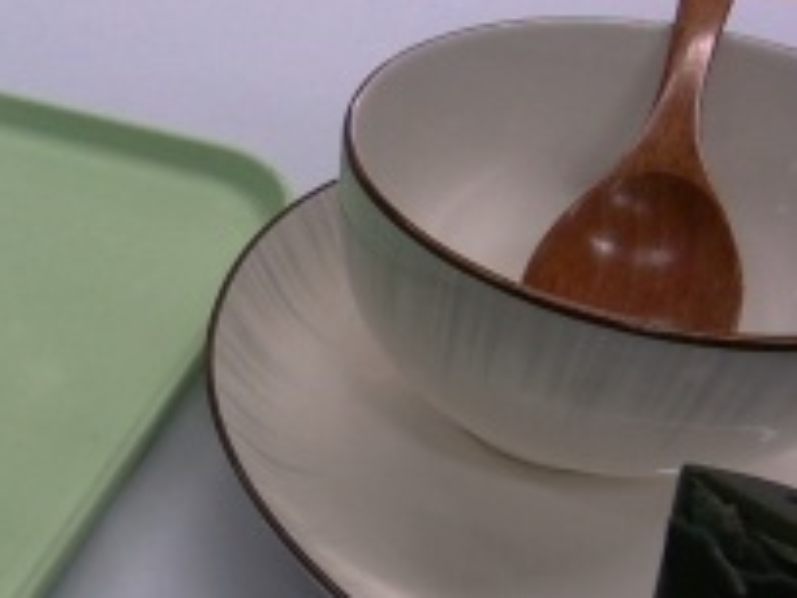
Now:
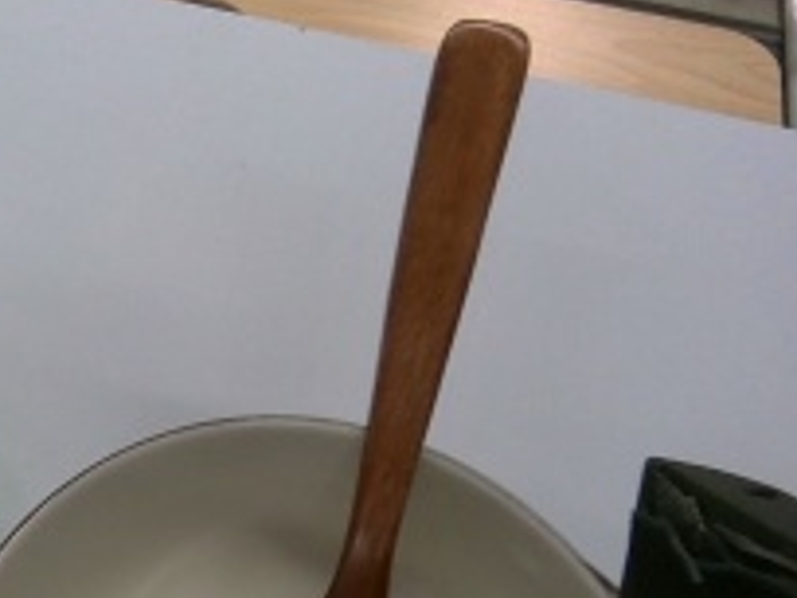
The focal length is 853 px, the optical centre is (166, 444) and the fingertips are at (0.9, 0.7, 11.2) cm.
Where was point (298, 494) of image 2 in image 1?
[601, 96]
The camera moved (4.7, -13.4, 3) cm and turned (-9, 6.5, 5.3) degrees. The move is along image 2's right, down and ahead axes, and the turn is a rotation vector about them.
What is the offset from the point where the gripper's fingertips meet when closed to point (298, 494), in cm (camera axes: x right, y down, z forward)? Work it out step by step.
Match in image 1: (601, 96)
Lens distortion: small
Without the rotation = (601, 96) rotated by (9, -6.5, -5.3) degrees = (475, -87)
Shift in y = -87 - 494 = -581 px
Pixels from centre = -87 - 444 = -531 px
Depth = (focal length × move down - pixels from centre × move ahead) / shift = (853 × (-13.4) - (-531) × 3) / (-581) = (-11430.2 - (-1593)) / (-581) = -9837.2 / (-581) = 16.9 cm
Right of the camera = (x - centre x) × depth / focal length = (298 - 166) × 16.9 / 853 = 2.6 cm
Down from the camera = (y - centre y) × depth / focal length = (494 - 444) × 16.9 / 853 = 1.0 cm
From the fingertips = (right, down, depth) - fingertips = (2.6, 1.0, 16.9) - (0.9, 0.7, 11.2) = (1.7, 0.3, 5.7) cm
Between the fingers? no
